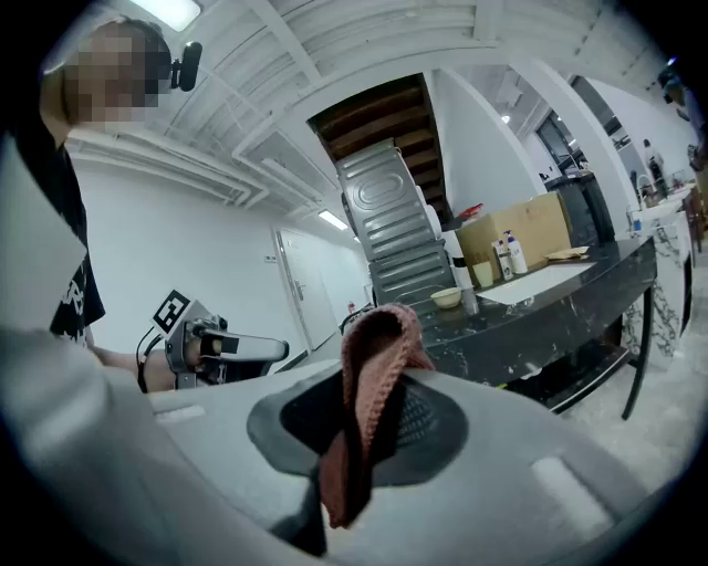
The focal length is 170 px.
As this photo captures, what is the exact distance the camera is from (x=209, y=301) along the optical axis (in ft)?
4.256

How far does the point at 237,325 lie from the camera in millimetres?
1503

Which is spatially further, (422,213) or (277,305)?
(277,305)

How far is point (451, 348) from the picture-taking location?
0.309 meters

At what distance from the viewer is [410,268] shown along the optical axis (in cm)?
104.9

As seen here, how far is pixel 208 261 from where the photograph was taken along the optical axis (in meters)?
1.384

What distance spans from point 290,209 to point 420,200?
102.33 inches

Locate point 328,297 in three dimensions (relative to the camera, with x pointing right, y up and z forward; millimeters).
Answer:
(-607, -381, 3361)

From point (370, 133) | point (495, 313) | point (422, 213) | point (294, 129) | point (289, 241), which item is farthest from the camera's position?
point (289, 241)

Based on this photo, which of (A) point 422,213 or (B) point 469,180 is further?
(B) point 469,180

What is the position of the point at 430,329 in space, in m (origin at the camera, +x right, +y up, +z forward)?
(0.195, -0.136, 0.417)

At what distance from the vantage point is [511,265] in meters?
0.612

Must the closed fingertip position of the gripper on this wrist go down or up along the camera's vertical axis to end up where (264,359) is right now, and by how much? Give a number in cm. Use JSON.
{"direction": "down", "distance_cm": 4.1}

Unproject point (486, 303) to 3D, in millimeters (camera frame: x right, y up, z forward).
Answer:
(396, -75, 441)

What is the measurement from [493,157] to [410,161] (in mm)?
1078

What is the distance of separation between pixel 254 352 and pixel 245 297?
6.334 ft

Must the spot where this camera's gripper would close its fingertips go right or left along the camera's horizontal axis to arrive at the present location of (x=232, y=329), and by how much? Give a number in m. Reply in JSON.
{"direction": "left", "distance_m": 1.267}

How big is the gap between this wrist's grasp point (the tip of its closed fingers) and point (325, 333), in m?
2.990

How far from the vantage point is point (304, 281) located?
2814 mm

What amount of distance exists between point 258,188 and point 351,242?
130.37 inches

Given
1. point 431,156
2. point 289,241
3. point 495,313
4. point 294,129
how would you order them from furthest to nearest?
point 289,241, point 431,156, point 294,129, point 495,313

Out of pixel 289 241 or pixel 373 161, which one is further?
pixel 289 241

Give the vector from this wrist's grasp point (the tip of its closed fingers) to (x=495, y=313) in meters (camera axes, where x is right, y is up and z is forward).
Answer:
(0.348, -0.032, 0.238)

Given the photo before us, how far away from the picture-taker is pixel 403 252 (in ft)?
3.470

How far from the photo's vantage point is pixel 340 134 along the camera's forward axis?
156.3 centimetres

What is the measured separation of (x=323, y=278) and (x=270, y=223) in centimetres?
151.6

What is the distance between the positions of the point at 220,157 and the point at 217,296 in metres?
1.523
